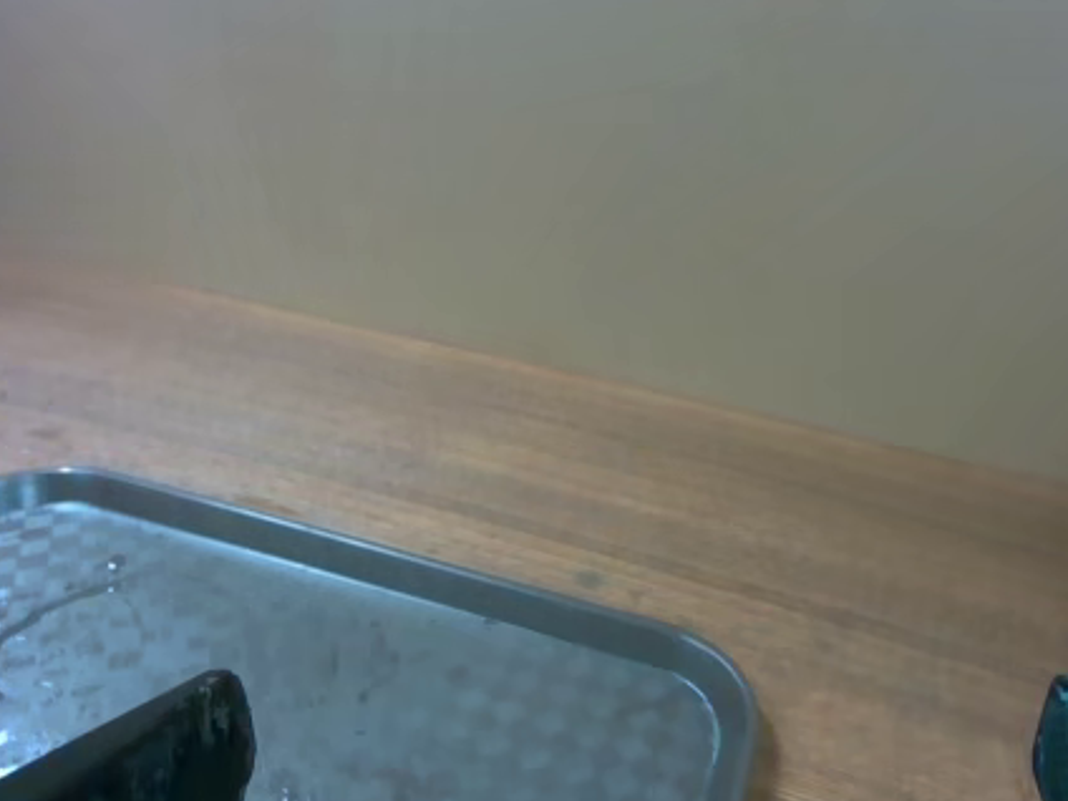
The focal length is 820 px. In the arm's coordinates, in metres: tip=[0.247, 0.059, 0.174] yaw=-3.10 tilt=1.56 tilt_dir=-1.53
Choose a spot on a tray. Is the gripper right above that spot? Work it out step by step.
Tray: at (505, 726)
Where the gripper would land: below the picture
Gap right in the picture ~ -0.036 m
Gap up in the picture ~ 0.174 m
Picture right, in the arm's axes = (cos(yaw), sin(yaw)) = (cos(-3.10), sin(-3.10)) = (-0.999, -0.042)
Picture up, in the arm's axes = (-sin(yaw), cos(yaw)) = (0.042, -0.999)
Move = gap right * picture right + gap up * picture up = -0.036 * (-0.999, -0.042) + 0.174 * (0.042, -0.999) = (0.043, -0.172) m
Goal = tip + move = (0.247, 0.059) + (0.043, -0.172) = (0.290, -0.113) m
Distance to move = sqrt(0.043**2 + (-0.172)**2) = 0.177 m
Lined up (within 0.02 m)? 0.177 >= 0.02, so no
